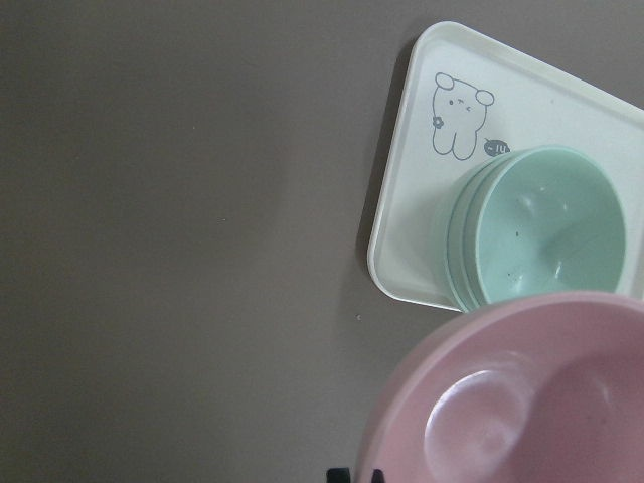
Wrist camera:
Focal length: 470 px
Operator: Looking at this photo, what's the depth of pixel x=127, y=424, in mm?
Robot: roughly 312 mm
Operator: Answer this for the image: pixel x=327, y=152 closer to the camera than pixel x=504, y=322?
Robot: no
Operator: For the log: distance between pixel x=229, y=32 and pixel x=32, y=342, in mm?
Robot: roughly 237 mm
